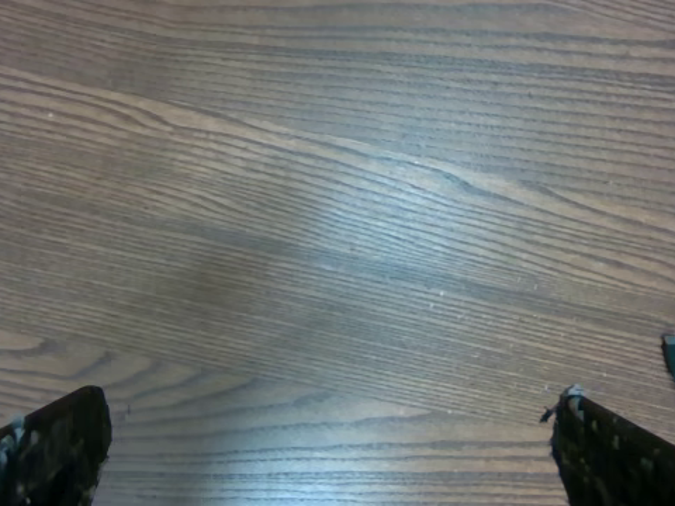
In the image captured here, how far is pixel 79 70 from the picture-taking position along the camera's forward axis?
0.28m

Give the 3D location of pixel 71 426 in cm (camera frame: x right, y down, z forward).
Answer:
(-4.8, 3.1, 8.2)

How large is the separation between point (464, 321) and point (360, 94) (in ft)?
0.54

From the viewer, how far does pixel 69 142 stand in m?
0.28

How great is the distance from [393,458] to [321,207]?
0.17m

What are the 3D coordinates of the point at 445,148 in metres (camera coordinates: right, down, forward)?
(0.071, -0.069, 0.300)

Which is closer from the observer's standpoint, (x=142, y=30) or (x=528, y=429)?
(x=142, y=30)

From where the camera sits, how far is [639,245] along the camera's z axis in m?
0.31

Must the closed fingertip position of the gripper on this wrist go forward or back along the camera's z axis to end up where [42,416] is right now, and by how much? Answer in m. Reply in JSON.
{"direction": "back", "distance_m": 0.019}

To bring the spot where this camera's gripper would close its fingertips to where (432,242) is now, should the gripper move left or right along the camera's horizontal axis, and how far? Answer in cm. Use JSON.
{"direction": "right", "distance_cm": 6.3}

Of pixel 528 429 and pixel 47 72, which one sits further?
pixel 528 429

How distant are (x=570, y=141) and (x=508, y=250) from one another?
85 millimetres

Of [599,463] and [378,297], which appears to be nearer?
[599,463]

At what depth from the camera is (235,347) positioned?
0.29 meters

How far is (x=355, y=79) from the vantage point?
0.29 metres

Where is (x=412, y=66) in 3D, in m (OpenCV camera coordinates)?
(0.049, -0.121, 0.298)

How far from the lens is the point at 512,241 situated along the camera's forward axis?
1.001 ft

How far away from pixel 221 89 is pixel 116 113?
0.222 feet

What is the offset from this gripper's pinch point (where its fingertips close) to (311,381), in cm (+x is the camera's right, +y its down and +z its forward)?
(-1.6, 5.0, 20.3)

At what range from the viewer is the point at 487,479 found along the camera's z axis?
1.013ft

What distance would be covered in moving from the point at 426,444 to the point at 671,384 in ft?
0.58

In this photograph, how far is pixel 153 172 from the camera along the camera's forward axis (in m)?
0.29

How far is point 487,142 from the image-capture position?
30.2cm

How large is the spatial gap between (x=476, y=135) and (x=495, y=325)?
12.7 centimetres

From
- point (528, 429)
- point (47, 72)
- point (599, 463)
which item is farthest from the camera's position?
point (528, 429)

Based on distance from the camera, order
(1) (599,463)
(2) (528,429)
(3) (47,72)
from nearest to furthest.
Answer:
(1) (599,463), (3) (47,72), (2) (528,429)

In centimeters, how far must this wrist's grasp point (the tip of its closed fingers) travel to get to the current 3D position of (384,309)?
20.8
